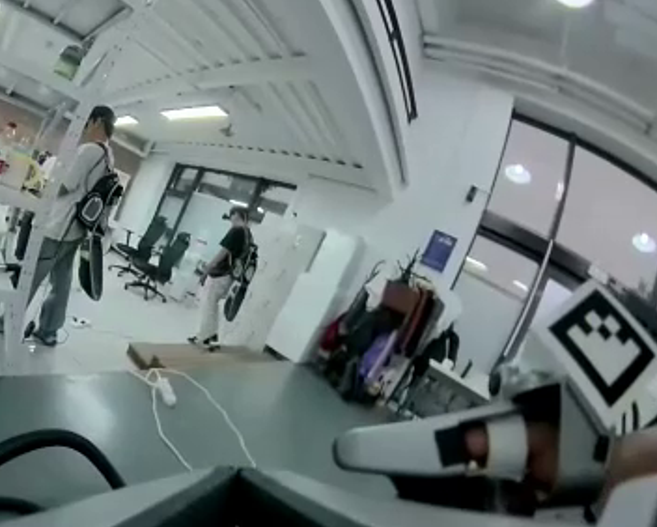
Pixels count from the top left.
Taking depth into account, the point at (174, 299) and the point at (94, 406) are 375 centimetres apart.
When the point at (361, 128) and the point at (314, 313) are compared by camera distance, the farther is the point at (314, 313).
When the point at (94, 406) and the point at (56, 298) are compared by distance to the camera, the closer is the point at (94, 406).
